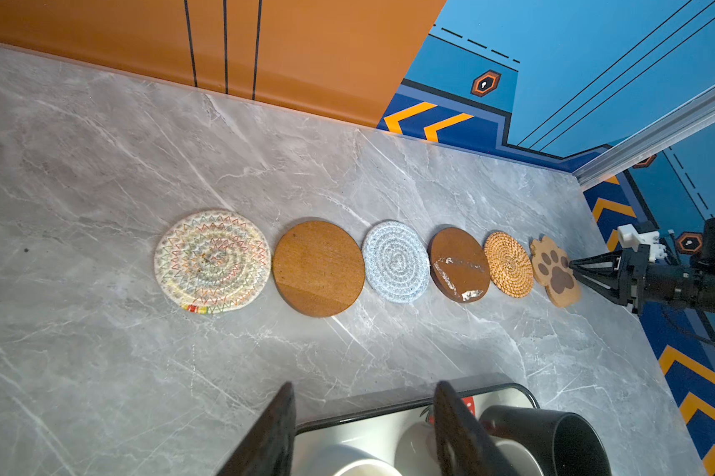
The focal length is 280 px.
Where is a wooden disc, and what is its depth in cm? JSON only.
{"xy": [319, 267], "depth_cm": 32.7}
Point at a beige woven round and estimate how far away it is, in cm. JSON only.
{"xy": [508, 260], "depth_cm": 47.0}
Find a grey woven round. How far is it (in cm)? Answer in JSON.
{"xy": [394, 253], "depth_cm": 38.1}
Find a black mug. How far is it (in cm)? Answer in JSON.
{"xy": [539, 428], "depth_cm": 28.2}
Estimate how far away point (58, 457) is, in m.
0.205
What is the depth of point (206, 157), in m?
0.333
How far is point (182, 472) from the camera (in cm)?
22.8
